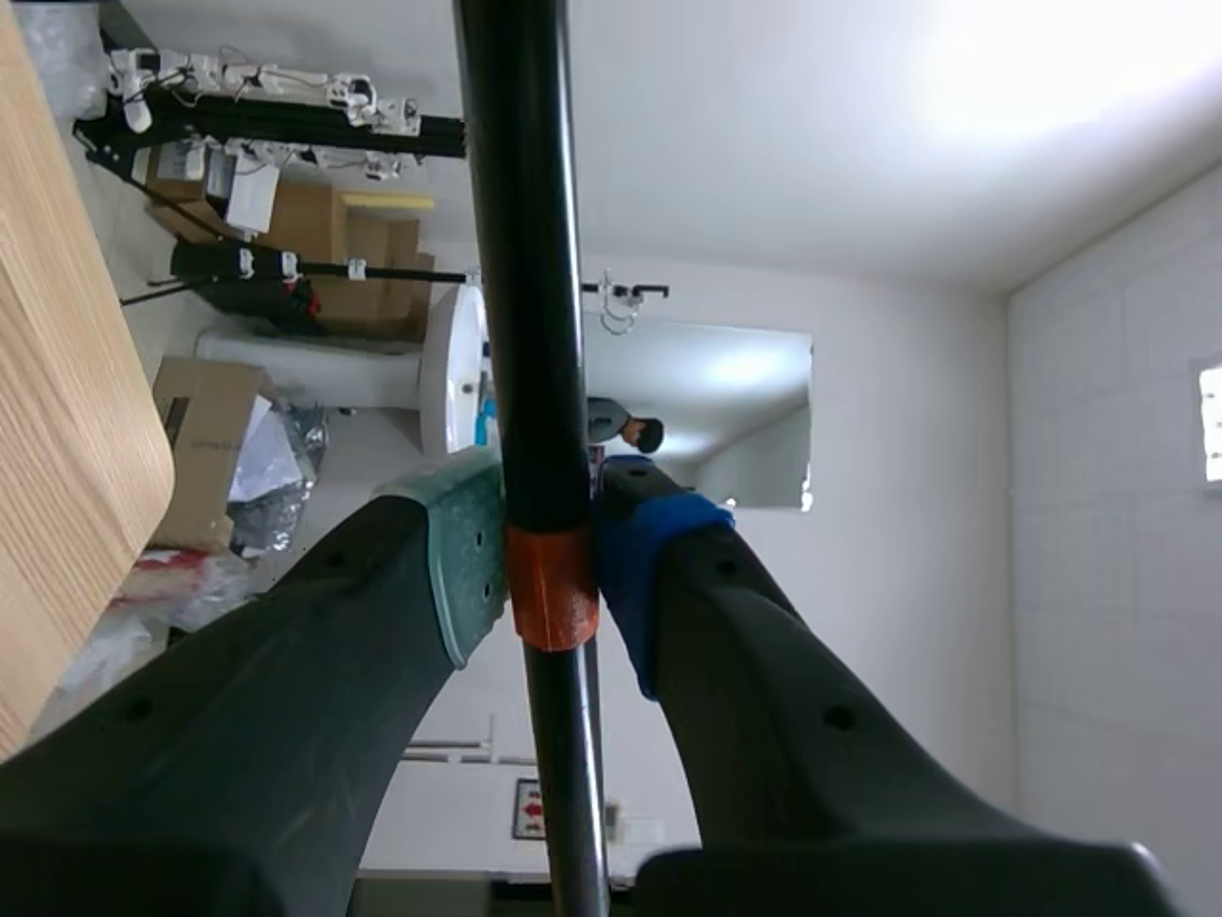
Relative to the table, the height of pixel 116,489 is 0mm.
